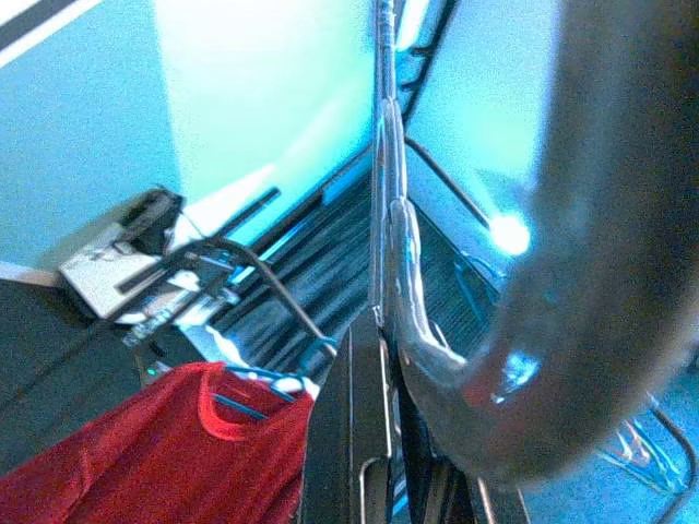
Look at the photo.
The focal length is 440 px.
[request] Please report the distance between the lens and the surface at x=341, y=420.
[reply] 6.9 cm
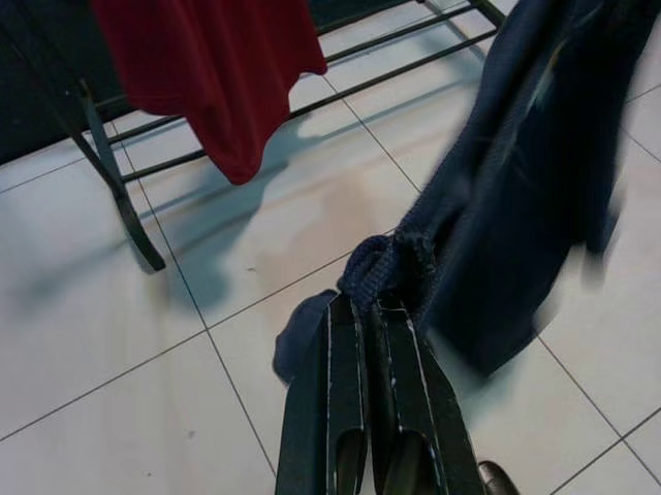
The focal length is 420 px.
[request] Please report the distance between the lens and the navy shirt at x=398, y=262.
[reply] 9.7 cm
